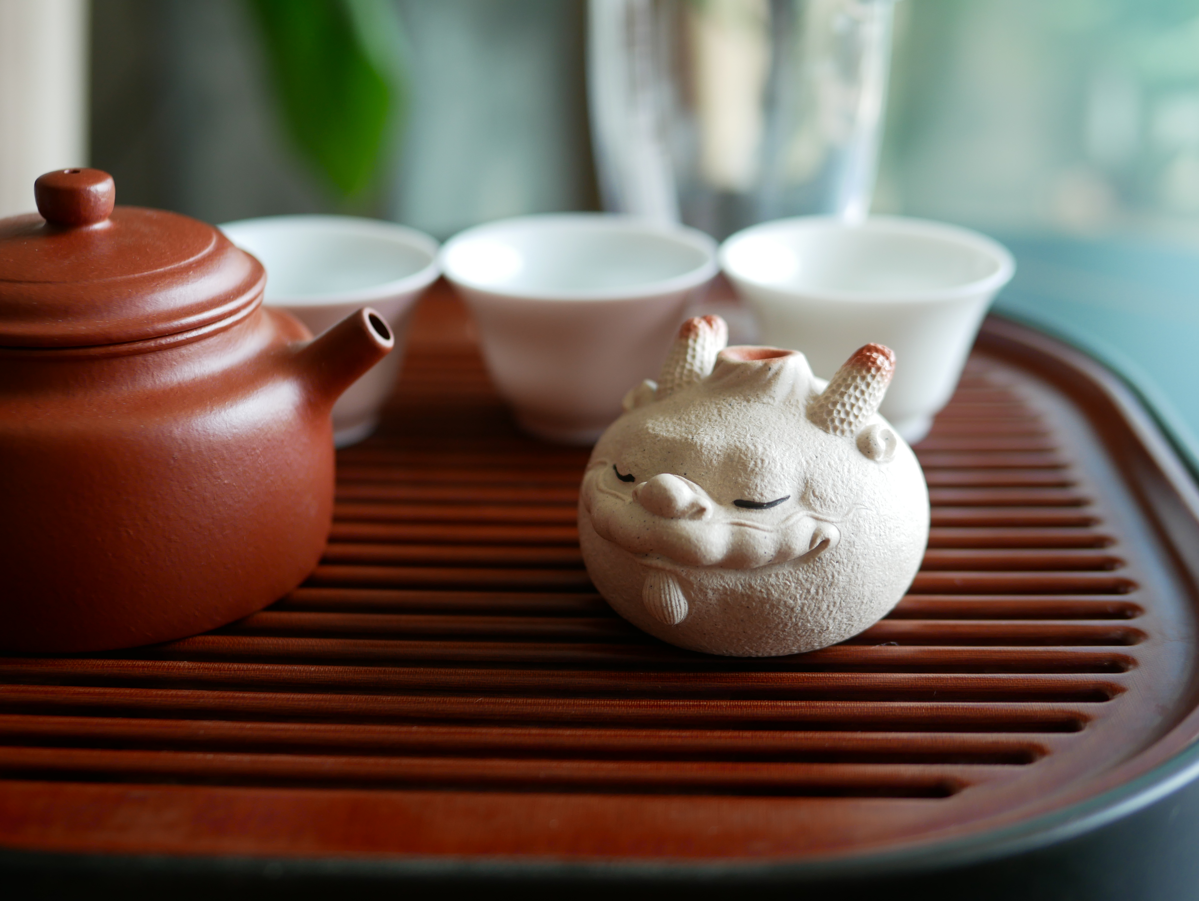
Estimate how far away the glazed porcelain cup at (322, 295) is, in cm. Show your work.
Edge pixels: (338, 216), (338, 447)
Real span ≈ 5.3 cm
Span in the image = 447 − 216 = 231 px
Focal length ≈ 1730 px
Distance from the camera = focal length × real span / span in the image = 1730 × 5.3 / 231 = 39.7 cm
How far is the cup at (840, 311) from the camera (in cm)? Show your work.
Edge pixels: (731, 235), (955, 387)
Real span ≈ 6.2 cm
Span in the image = √((955 − 731)² + (387 − 235)²) = 271 px
Distance from the camera = focal length × real span / span in the image = 1730 × 6.2 / 271 = 39.6 cm
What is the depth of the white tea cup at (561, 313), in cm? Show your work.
Edge pixels: (443, 272), (717, 272)
Real span ≈ 6.4 cm
Span in the image = 717 − 443 = 274 px
Distance from the camera = focal length × real span / span in the image = 1730 × 6.4 / 274 = 40.4 cm
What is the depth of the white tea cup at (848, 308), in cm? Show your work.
Edge pixels: (728, 238), (954, 390)
Real span ≈ 6.2 cm
Span in the image = √((954 − 728)² + (390 − 238)²) = 272 px
Distance from the camera = focal length × real span / span in the image = 1730 × 6.2 / 272 = 39.4 cm
